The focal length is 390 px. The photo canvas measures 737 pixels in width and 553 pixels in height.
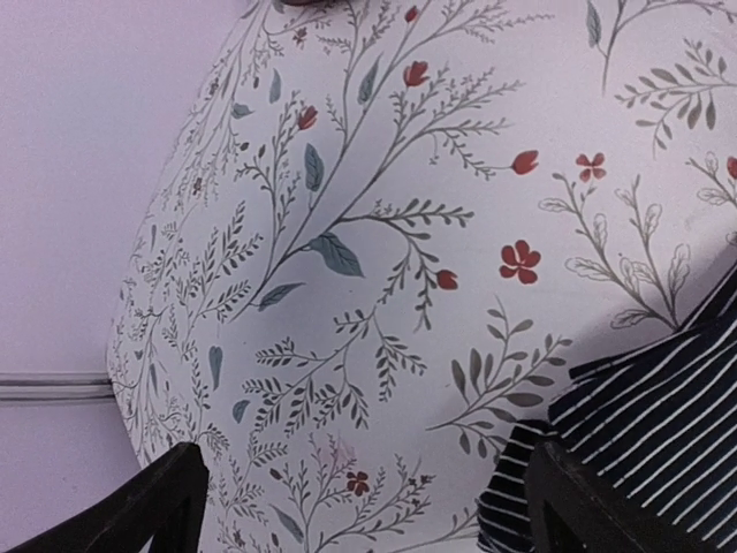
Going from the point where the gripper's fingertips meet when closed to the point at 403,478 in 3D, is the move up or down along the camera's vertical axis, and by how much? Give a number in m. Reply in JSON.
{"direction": "down", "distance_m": 0.041}

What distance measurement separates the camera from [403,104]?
17.8 cm

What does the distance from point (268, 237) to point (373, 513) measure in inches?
6.40

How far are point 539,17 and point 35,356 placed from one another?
572 mm

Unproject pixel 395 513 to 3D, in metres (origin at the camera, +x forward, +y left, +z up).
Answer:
(0.159, -0.014, -0.113)

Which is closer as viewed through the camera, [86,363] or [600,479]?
[600,479]

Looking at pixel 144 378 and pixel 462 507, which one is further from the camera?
pixel 144 378

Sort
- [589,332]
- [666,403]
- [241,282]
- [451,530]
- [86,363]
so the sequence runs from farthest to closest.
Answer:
1. [86,363]
2. [241,282]
3. [451,530]
4. [589,332]
5. [666,403]

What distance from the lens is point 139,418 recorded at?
34.2 cm

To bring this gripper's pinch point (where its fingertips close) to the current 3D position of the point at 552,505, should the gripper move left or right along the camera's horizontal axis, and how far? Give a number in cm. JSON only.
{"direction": "right", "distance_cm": 4.6}

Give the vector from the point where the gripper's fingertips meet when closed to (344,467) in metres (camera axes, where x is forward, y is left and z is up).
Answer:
(0.086, 0.010, -0.046)

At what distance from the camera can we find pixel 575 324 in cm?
12.4

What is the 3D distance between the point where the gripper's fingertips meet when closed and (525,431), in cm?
6.5

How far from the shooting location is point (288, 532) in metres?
0.200

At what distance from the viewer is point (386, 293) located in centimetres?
17.5

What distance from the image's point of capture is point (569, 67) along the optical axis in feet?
0.425

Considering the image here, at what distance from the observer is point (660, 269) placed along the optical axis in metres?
0.107

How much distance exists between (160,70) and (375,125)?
0.241 m

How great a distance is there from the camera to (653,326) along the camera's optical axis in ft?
0.351

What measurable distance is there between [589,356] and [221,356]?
220mm

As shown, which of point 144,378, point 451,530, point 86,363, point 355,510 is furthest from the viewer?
point 86,363

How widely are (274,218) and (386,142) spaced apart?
84 millimetres

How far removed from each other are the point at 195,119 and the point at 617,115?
0.327 metres

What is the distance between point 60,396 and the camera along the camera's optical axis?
38.4cm

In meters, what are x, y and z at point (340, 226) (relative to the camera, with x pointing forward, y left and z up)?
(0.194, 0.012, 0.022)

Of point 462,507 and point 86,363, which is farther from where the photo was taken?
point 86,363

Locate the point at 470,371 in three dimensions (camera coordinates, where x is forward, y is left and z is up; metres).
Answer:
(0.147, -0.041, -0.039)
